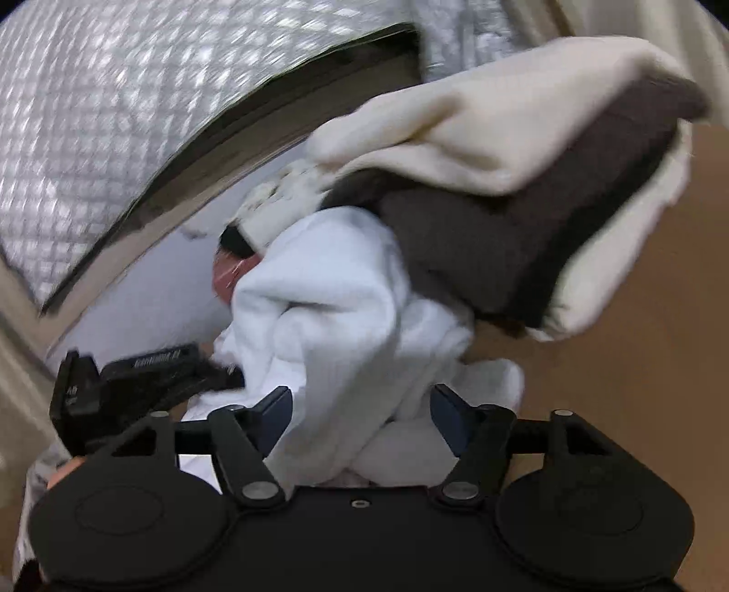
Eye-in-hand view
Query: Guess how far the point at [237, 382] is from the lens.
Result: about 18.5 centimeters
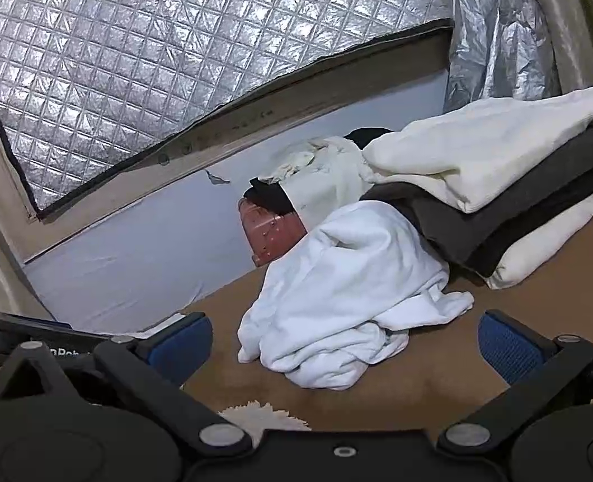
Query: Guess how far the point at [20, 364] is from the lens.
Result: about 7.7 centimeters
